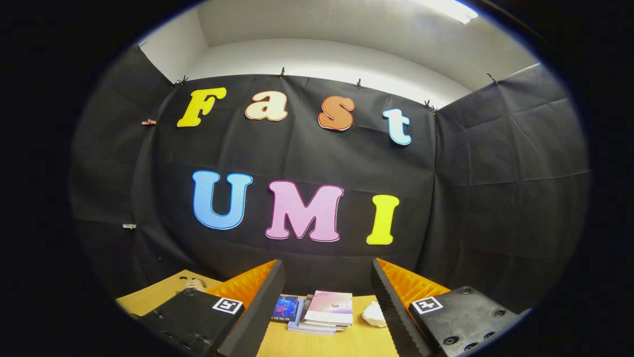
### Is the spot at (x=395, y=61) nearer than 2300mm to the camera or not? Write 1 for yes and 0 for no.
1

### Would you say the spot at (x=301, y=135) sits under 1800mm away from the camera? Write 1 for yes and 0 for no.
1

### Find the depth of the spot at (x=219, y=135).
About 880mm

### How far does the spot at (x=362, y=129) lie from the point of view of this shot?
About 926mm

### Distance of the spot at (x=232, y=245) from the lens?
About 770mm

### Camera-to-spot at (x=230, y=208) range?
About 808mm

